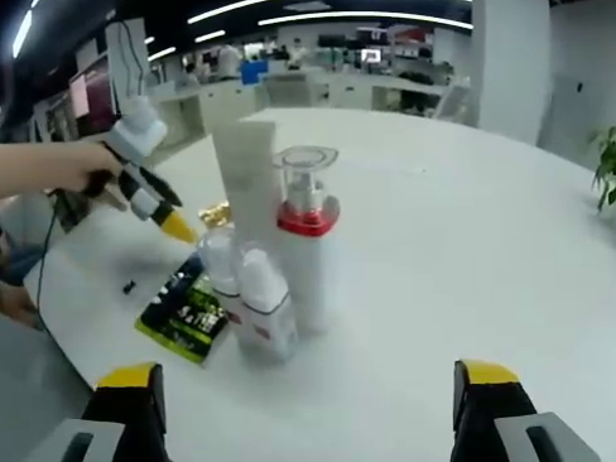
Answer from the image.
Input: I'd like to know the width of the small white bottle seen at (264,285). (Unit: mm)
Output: 31 mm, roughly.
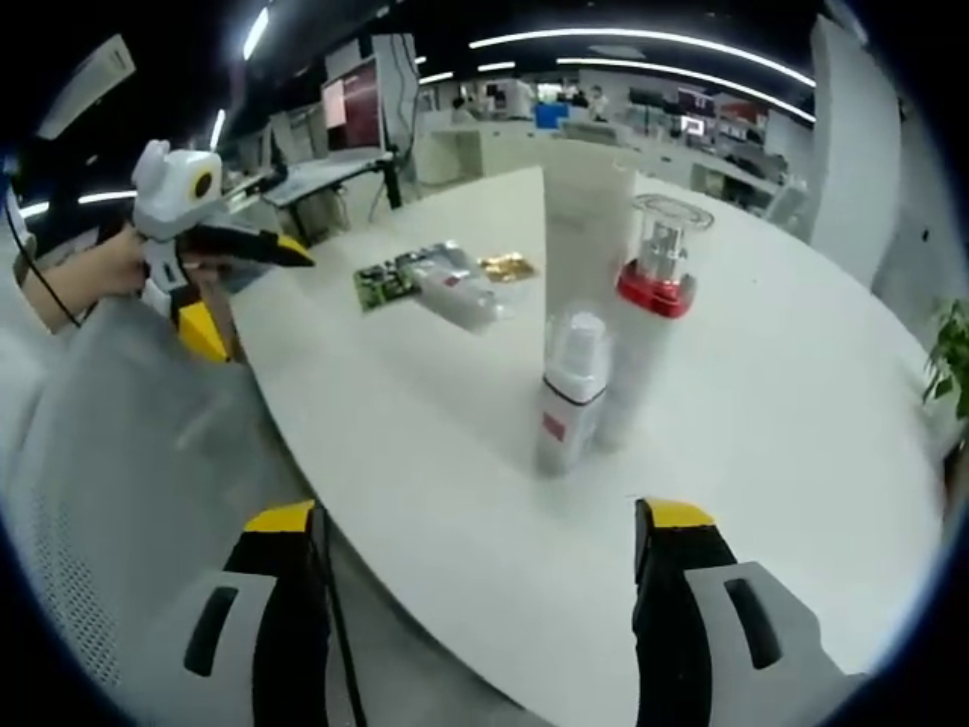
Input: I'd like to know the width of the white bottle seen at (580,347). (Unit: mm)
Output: 31 mm, roughly.
